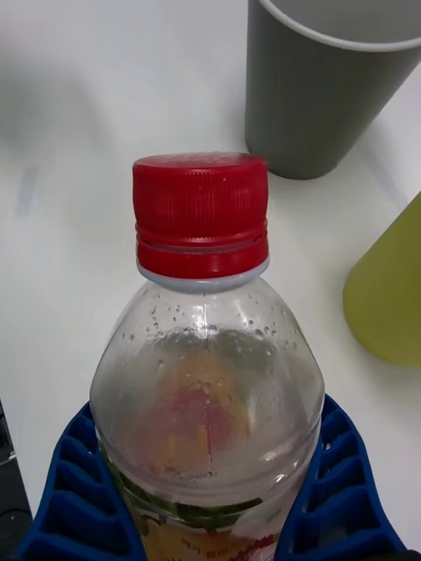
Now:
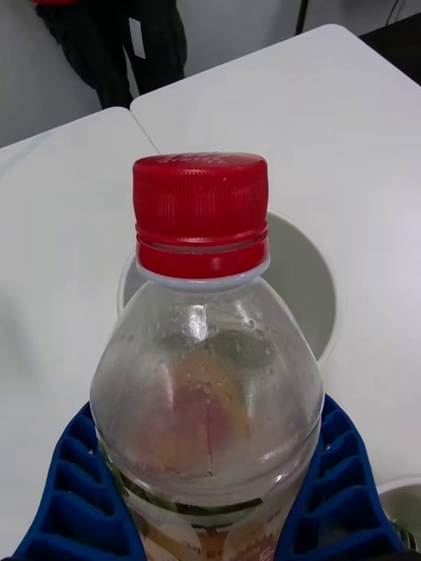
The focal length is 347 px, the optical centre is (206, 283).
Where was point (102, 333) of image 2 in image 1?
[174, 111]
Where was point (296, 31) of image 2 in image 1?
out of view
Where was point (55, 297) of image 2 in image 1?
[126, 77]
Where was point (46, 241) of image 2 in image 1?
[114, 26]
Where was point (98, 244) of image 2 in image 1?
[168, 33]
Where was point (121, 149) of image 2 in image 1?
out of view
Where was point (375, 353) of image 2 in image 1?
out of view
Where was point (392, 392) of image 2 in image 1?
out of view
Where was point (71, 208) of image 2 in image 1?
out of view
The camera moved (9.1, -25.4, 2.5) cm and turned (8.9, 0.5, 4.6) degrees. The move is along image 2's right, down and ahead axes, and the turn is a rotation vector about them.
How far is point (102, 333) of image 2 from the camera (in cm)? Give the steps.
Match in image 1: (174, 111)
Lens distortion: small
Corrected for the turn = (174, 111) rotated by (-8.9, -0.5, -4.6) degrees = (162, 177)
Parallax in y = 177 - 333 = -156 px
Pixels from centre = 177 - 283 = -106 px
Depth = (focal length * move down - pixels from centre * move ahead) / parallax = (347 * (-25.4) - (-106) * 2.5) / (-156) = (-8813.8 - (-265)) / (-156) = -8548.8 / (-156) = 54.8 cm
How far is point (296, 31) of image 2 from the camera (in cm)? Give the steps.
Match in image 1: out of view, so can't triangulate
Depth ~ 173.5 cm
